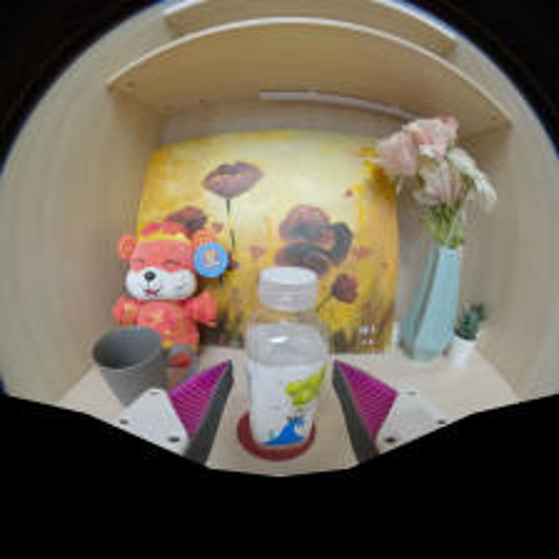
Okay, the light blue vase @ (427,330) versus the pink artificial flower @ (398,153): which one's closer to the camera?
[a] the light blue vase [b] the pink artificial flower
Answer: [b]
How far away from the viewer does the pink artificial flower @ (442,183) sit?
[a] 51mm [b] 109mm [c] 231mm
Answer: [c]
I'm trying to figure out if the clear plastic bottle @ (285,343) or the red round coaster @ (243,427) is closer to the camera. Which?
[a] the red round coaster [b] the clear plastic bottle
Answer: [b]
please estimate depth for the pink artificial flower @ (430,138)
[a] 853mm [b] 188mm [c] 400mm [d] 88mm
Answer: [b]
